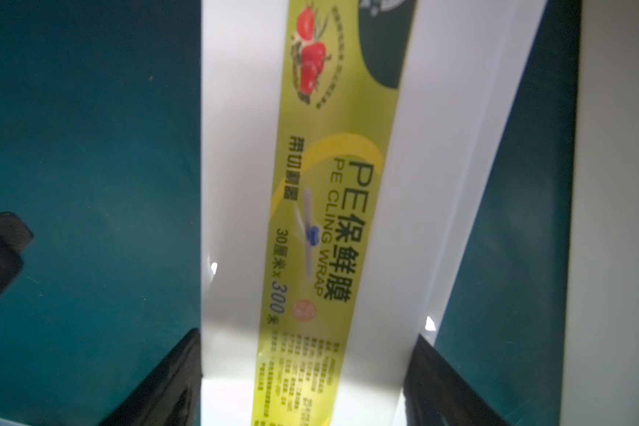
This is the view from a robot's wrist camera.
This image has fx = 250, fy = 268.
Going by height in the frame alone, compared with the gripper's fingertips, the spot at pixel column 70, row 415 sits lower.
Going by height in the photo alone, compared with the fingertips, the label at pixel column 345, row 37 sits higher.
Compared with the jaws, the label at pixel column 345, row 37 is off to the right.
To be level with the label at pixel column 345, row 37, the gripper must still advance 0.007m.
